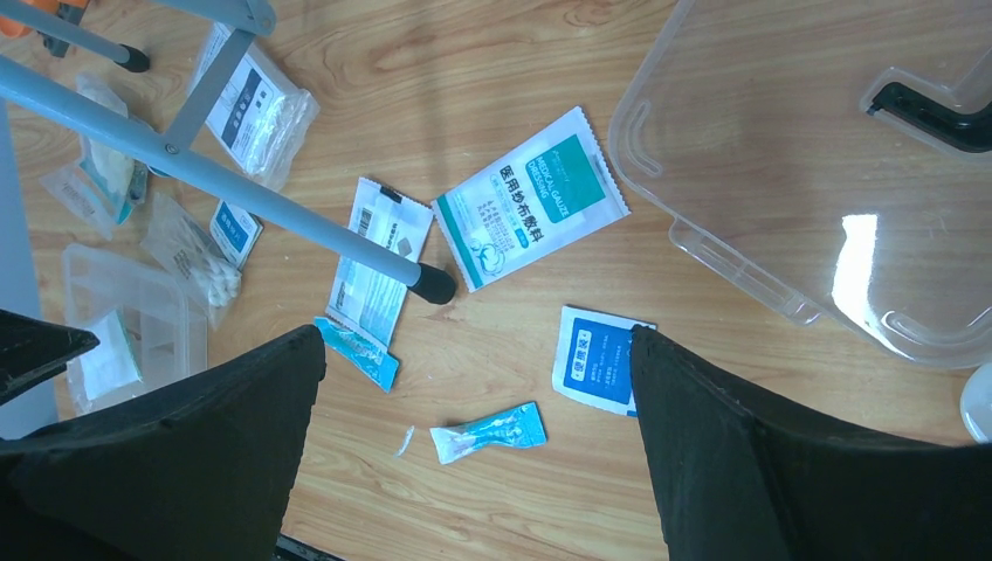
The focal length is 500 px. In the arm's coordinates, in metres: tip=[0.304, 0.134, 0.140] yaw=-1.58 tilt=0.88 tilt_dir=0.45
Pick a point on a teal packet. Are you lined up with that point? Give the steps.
Teal packet: at (511, 429)
Where the gripper would land if lowered vertically: (599, 286)
Error right in the picture ≈ -0.050 m
Error up in the picture ≈ -0.085 m
Picture right, in the arm's axes = (cos(yaw), sin(yaw)) = (cos(-1.58), sin(-1.58)) = (-0.009, -1.000)
Picture up, in the arm's axes = (-sin(yaw), cos(yaw)) = (1.000, -0.009)
Move = error right × picture right + error up × picture up = -0.050 × (-0.009, -1.000) + (-0.085) × (1.000, -0.009) = (-0.085, 0.051) m
Goal = tip + move = (0.304, 0.134) + (-0.085, 0.051) = (0.219, 0.185) m
Distance to move = √((-0.085)² + 0.051²) = 0.099 m
Lined up (within 0.02 m)? 0.099 ≥ 0.02, so no
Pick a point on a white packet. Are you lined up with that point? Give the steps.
White packet: at (542, 198)
Where the gripper would land if lowered vertically: (599, 286)
Error right in the picture ≈ -0.030 m
Error up in the picture ≈ 0.046 m
Picture right, in the arm's axes = (cos(yaw), sin(yaw)) = (cos(-1.58), sin(-1.58)) = (-0.009, -1.000)
Picture up, in the arm's axes = (-sin(yaw), cos(yaw)) = (1.000, -0.009)
Move = error right × picture right + error up × picture up = -0.030 × (-0.009, -1.000) + 0.046 × (1.000, -0.009) = (0.046, 0.030) m
Goal = tip + move = (0.304, 0.134) + (0.046, 0.030) = (0.350, 0.164) m
Distance to move = √(0.046² + 0.030²) = 0.055 m
Lined up (within 0.02 m)? 0.055 ≥ 0.02, so no
